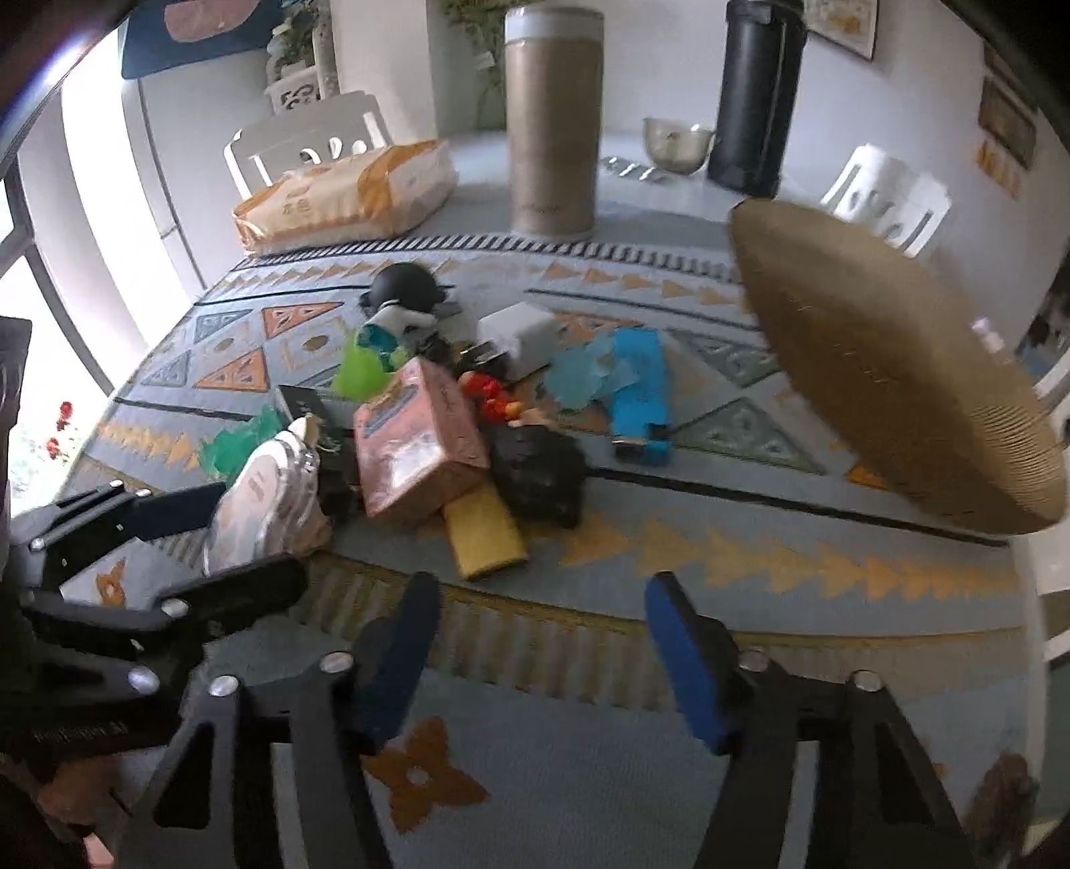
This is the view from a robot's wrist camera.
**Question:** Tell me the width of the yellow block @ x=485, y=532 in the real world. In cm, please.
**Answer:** Best guess: 2.3 cm.

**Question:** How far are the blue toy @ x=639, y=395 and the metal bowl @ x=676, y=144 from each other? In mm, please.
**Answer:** Straight line: 507 mm.

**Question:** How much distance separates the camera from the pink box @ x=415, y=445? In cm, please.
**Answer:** It's roughly 13.0 cm from the lens.

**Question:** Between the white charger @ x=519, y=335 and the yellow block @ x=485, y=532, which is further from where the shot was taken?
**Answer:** The white charger, I'd say.

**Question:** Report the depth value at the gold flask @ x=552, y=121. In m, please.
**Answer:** Somewhere near 0.204 m.

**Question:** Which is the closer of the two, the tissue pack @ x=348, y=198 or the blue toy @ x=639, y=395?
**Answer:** That would be the blue toy.

